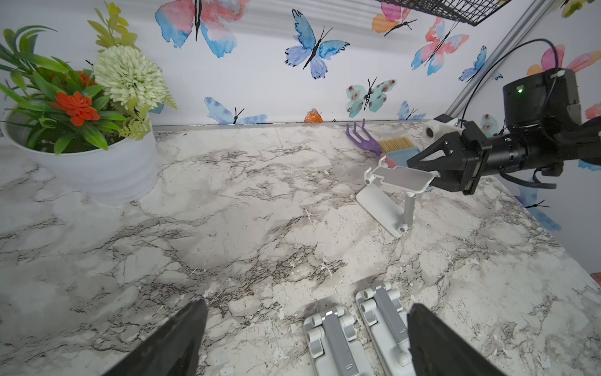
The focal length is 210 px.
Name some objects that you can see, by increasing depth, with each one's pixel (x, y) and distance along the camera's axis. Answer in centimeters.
1. white flower pot: [124, 173]; 27.0 cm
2. purple plastic fork: [371, 144]; 53.7 cm

